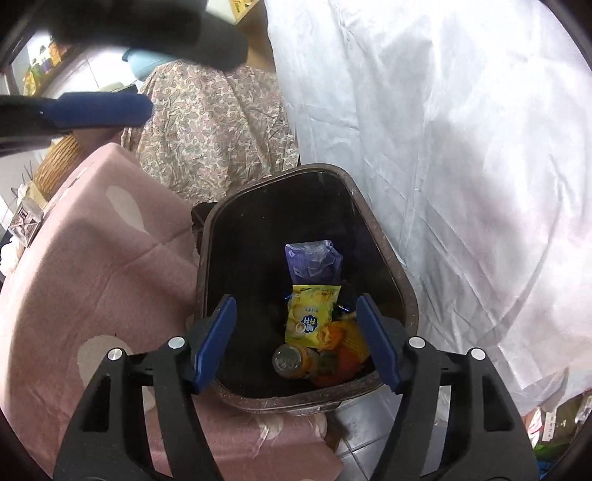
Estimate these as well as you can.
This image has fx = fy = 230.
- How far into the scene is point (x=348, y=154), counting from the camera?
- 0.353m
- If I'm looking through this camera, how far away is point (x=388, y=168)?
- 0.233m
- distance from camera to point (x=361, y=221)?
- 0.252m
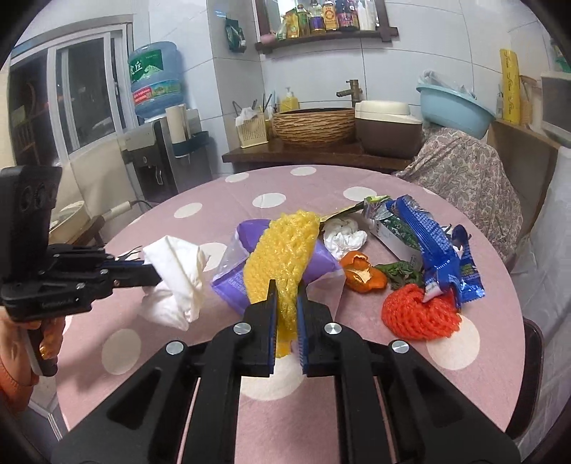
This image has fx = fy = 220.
- How far into the scene is point (x=114, y=204), counting from the camera?
- 0.891m
- If I'm looking through this camera, how far away is point (x=346, y=345)?
- 0.068m
- distance from camera to point (x=444, y=121)?
- 0.555m
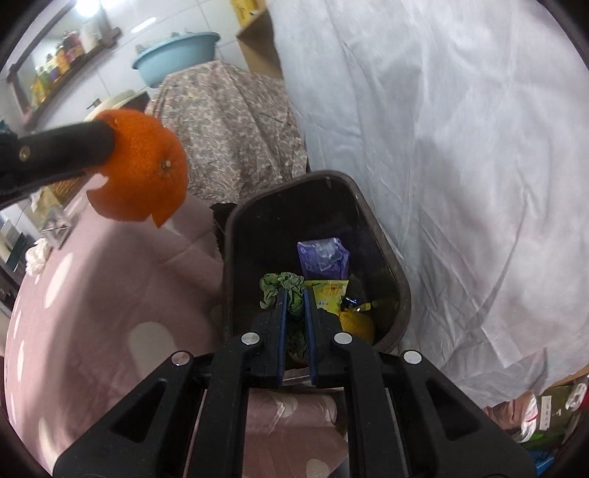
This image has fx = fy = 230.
- How far into the scene is point (x=444, y=121), counting from the camera?
- 0.138m
- If I'm looking through this camera, how far away is point (x=299, y=225)?
- 0.437m
- distance from camera to point (x=128, y=226)?
- 0.156m
